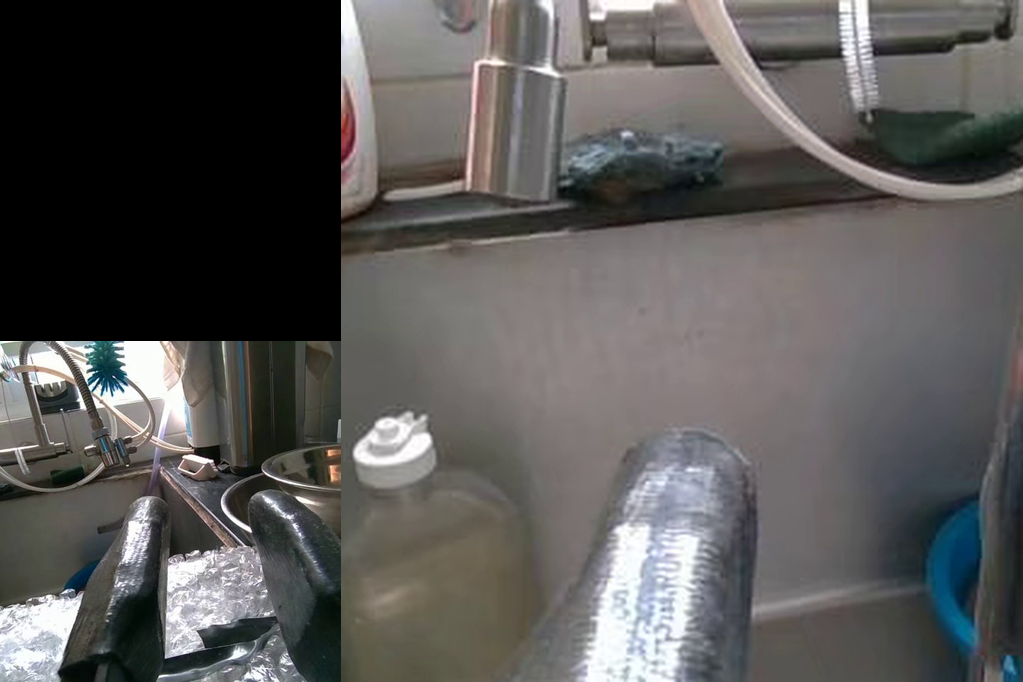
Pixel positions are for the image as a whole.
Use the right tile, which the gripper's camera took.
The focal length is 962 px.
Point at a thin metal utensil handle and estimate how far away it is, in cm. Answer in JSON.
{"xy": [1009, 569], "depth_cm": 9.0}
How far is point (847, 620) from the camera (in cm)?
49.5
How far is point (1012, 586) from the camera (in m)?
0.091
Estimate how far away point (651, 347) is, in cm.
42.6
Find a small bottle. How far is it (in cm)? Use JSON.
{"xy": [424, 578], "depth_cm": 37.1}
